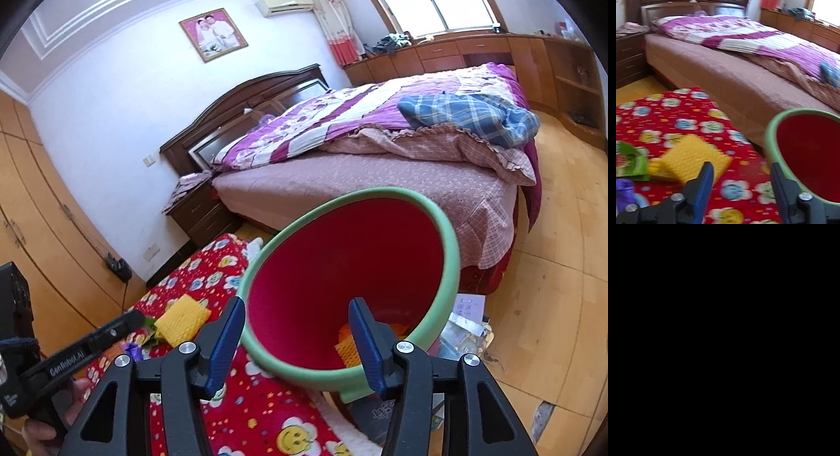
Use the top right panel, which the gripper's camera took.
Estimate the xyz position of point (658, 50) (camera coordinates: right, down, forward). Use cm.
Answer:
(-59.7, -52.9, 123.1)

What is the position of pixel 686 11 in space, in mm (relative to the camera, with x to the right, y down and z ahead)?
(-560, -1280, 1739)

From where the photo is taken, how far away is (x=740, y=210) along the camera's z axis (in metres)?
0.183

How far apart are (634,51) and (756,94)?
4.552 ft

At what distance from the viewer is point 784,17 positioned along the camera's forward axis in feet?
8.621

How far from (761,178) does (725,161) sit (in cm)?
6.0

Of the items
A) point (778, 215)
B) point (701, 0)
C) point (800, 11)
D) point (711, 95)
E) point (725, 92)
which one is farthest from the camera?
point (800, 11)

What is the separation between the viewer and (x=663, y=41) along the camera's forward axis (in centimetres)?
124.3

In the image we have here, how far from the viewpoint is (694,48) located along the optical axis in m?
1.071

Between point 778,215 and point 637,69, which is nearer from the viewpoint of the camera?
point 778,215

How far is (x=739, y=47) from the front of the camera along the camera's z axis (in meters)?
0.967

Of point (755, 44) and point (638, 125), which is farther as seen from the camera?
point (755, 44)

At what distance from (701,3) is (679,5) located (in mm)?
367

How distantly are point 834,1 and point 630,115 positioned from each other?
11.990 feet

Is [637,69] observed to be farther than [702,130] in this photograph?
Yes

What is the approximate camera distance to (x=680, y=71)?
108.1 centimetres

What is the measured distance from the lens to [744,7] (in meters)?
2.472

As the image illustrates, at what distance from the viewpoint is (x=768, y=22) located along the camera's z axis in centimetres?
289.7

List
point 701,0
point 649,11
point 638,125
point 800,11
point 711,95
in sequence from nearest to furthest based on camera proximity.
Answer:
1. point 638,125
2. point 711,95
3. point 649,11
4. point 701,0
5. point 800,11

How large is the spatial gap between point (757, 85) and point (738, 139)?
1.560 feet

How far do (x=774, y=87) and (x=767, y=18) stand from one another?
290.1 cm

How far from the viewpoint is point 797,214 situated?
6.2 cm

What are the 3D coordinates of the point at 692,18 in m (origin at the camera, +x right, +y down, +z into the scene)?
(-0.411, -1.044, 1.572)
